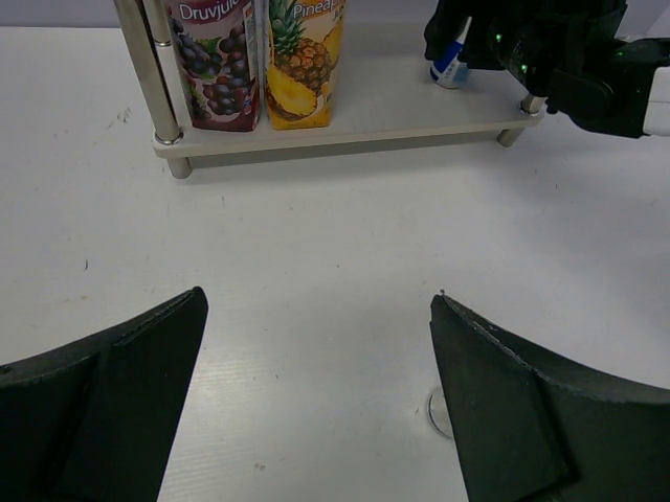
lens-to-point (x=529, y=163) distance:
582 mm
estimated depth of point (x=364, y=266):
481 mm
point (x=60, y=427) z distance from camera:
71 mm
viewer distance to point (x=271, y=109):
448 mm
viewer distance to point (x=214, y=47):
354 mm
depth to point (x=370, y=251):
490 mm
point-to-point distance point (x=214, y=47)–point (x=364, y=266):
271 mm
